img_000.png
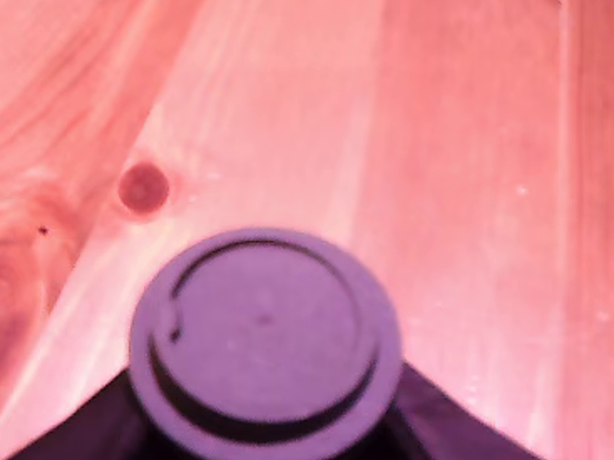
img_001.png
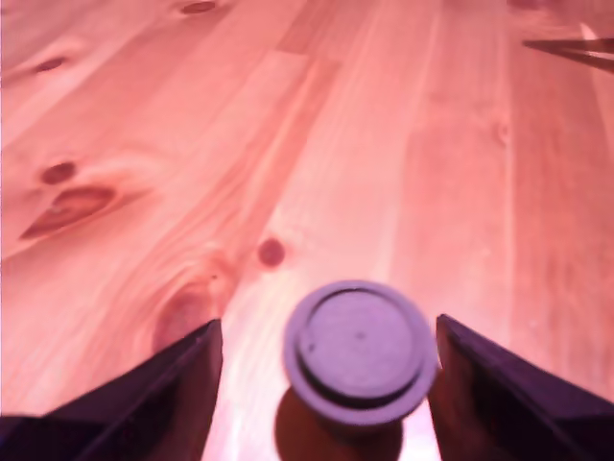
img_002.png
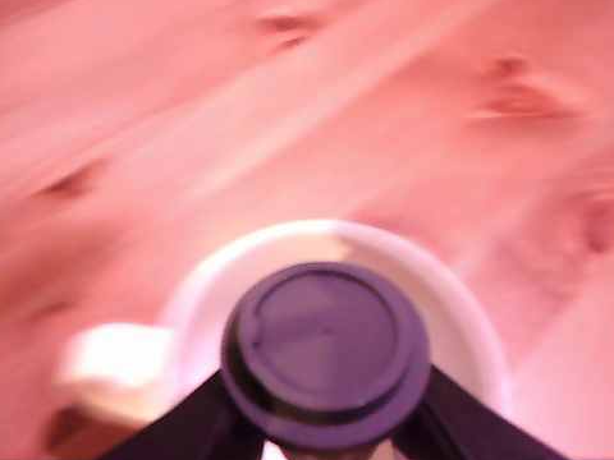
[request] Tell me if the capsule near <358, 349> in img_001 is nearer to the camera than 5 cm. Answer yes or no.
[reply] No
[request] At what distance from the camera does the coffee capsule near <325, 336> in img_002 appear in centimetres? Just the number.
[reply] 10.1
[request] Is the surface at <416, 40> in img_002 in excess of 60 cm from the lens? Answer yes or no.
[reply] No
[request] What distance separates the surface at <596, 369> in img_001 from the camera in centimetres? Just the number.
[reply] 13.5
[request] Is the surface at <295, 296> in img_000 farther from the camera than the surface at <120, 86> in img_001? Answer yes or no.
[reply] No
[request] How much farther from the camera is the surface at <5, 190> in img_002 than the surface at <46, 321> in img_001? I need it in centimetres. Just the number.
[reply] 9.4
